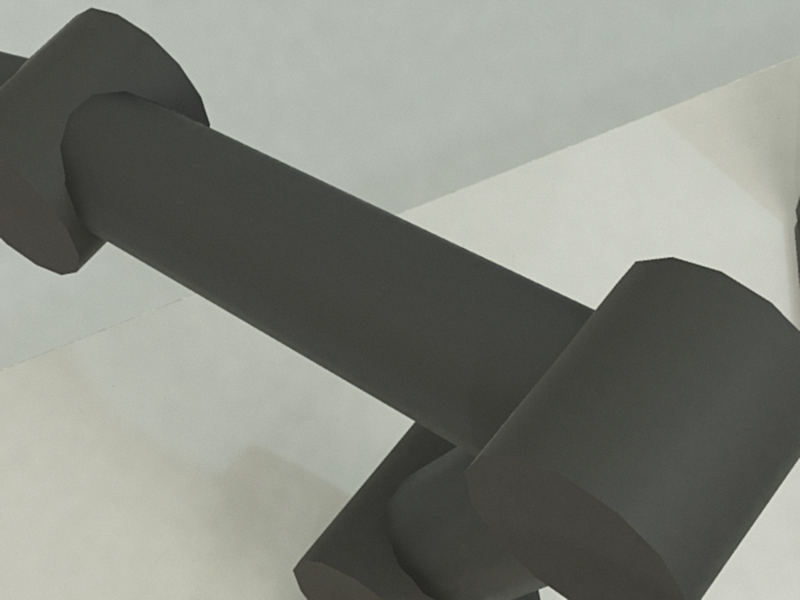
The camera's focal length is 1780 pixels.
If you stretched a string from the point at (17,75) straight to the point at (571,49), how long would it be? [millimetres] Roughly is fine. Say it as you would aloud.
One thousand two hundred fifty-two millimetres
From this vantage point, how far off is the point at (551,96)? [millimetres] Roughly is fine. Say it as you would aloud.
One thousand nine hundred seventy-one millimetres
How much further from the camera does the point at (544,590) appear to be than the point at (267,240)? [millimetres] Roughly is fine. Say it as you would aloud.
Two hundred nine millimetres
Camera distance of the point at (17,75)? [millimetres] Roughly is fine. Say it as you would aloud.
Eight hundred twenty-two millimetres
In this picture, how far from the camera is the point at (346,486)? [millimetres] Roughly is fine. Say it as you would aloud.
Nine hundred thirty-four millimetres
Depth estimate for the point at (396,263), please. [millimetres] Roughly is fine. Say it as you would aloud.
Six hundred sixty millimetres
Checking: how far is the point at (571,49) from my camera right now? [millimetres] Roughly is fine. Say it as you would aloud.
Two thousand five millimetres
